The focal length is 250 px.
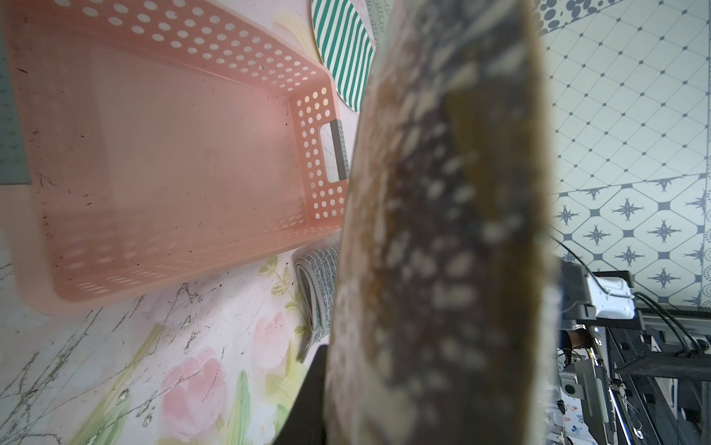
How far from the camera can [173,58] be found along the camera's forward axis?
255 millimetres

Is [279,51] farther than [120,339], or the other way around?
[279,51]

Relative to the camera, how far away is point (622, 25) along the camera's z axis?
50.0 cm

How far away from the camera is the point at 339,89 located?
508 millimetres

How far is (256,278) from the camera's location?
312 mm

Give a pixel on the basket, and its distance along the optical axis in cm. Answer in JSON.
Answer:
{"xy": [173, 154], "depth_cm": 24.9}

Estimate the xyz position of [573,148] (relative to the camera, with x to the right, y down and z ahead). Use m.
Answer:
(0.534, -0.152, 0.598)

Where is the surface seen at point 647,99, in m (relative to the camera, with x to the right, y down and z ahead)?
(0.611, -0.225, 0.512)

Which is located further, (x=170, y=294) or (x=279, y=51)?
(x=279, y=51)

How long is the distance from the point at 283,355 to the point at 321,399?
0.305m

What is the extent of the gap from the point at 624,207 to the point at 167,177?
34.97 inches

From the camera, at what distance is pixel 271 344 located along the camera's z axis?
0.319m

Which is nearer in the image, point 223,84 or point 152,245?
point 152,245

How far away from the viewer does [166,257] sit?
23.6 centimetres

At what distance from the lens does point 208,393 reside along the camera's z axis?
25.4cm

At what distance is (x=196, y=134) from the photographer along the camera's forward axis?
26.9 cm

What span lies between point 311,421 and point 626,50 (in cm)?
81.0

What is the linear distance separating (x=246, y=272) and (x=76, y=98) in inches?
8.05
